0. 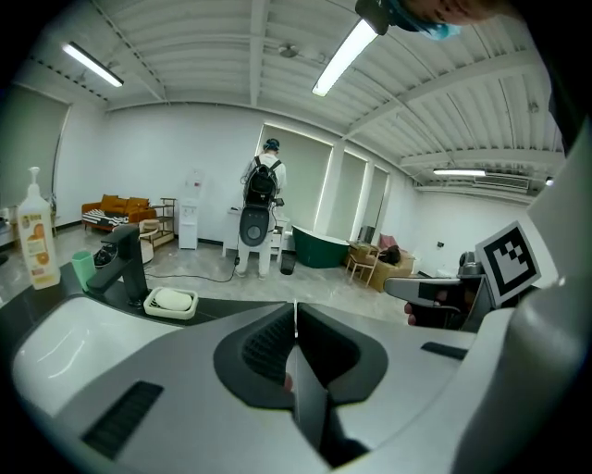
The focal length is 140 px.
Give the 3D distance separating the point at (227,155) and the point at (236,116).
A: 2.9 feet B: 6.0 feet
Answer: A
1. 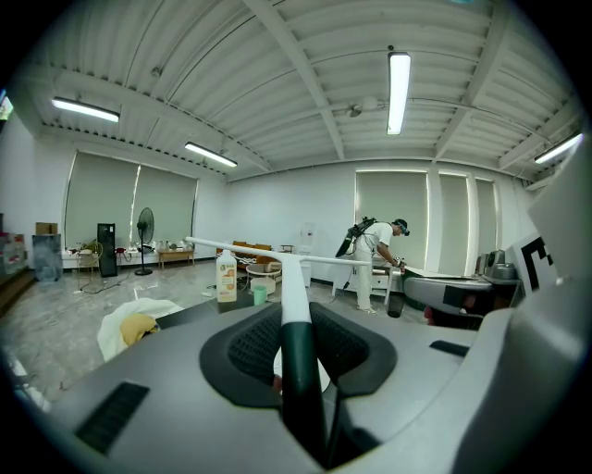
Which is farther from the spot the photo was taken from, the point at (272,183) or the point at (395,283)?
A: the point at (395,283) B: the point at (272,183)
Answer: B
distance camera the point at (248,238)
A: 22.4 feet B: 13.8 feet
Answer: B
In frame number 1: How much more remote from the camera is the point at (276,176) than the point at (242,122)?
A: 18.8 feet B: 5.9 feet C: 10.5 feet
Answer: B
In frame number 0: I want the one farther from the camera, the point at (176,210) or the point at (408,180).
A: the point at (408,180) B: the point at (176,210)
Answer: A
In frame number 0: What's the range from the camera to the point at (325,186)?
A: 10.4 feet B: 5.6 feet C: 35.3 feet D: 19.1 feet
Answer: A
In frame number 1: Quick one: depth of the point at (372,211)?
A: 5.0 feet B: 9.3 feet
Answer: B
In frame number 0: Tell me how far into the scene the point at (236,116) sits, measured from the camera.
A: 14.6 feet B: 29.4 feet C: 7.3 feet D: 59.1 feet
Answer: C
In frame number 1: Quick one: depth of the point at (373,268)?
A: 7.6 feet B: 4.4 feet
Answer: A
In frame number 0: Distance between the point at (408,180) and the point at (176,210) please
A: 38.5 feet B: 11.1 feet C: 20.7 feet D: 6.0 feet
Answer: C
